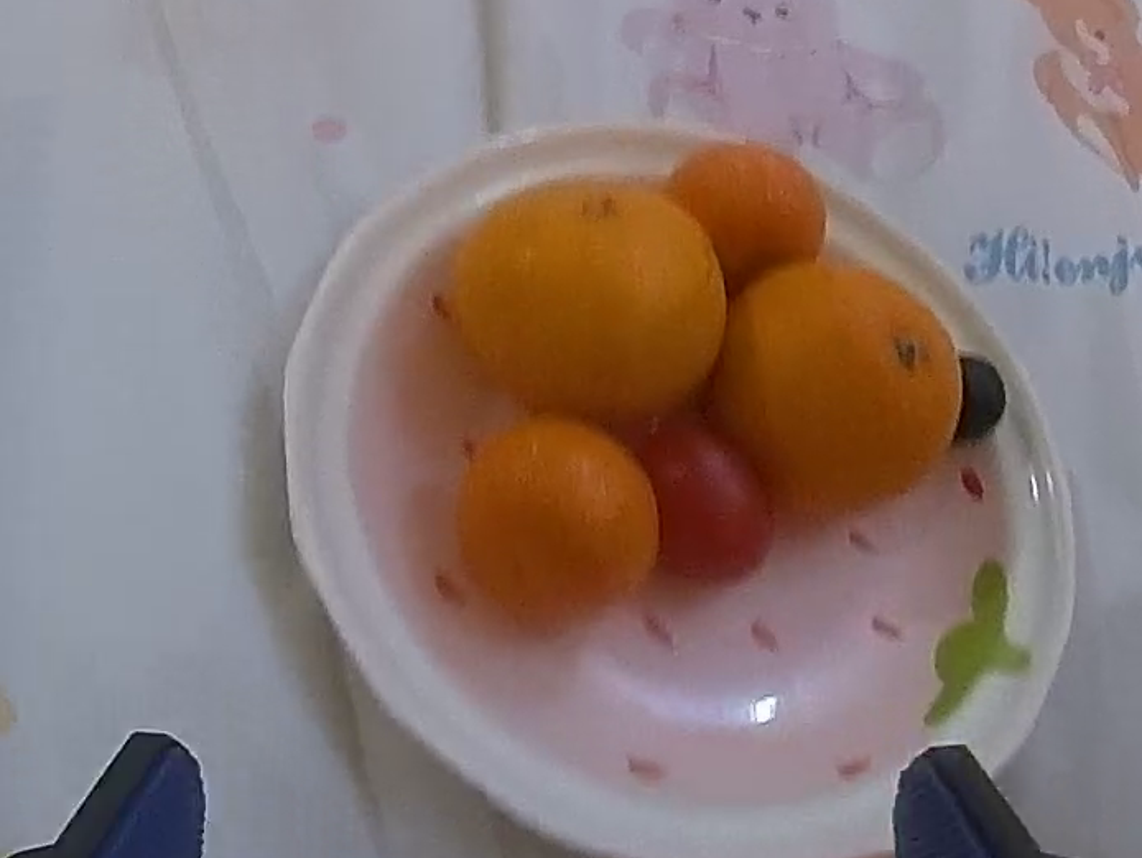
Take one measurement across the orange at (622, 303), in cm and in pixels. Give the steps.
Real size ≈ 6.1 cm
Edges: (452, 275), (723, 320)
Size in the image = √((723 - 452)² + (320 - 275)²) = 275 px
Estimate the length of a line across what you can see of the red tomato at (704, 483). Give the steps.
Real size ≈ 3.7 cm
Edges: (691, 419), (725, 580)
Size in the image = √((725 - 691)² + (580 - 419)²) = 165 px
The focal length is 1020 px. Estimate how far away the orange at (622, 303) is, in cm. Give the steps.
Distance from the camera = focal length × real size / size in the image = 1020 × 6.1 / 275 = 22.6 cm
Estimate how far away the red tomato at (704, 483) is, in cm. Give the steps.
Distance from the camera = focal length × real size / size in the image = 1020 × 3.7 / 165 = 22.9 cm
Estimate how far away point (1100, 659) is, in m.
0.24
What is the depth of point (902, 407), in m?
0.22
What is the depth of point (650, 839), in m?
0.19
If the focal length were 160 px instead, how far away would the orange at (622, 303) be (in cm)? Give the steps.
Distance from the camera = focal length × real size / size in the image = 160 × 6.1 / 275 = 3.5 cm
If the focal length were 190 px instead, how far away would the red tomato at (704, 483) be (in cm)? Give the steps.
Distance from the camera = focal length × real size / size in the image = 190 × 3.7 / 165 = 4.3 cm
